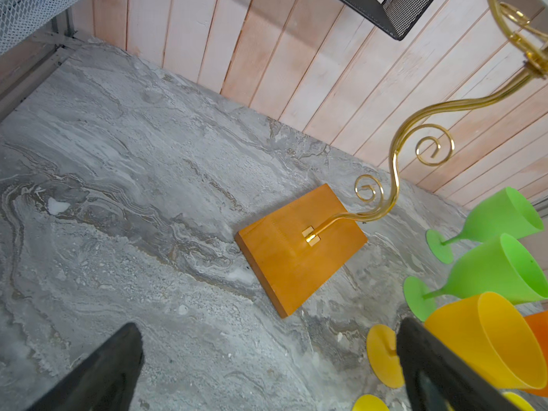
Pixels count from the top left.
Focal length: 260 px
Input: Which way must you shift to be aligned with the yellow disc located at (380, 339): left or right? Format: JSON
Output: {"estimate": "right"}
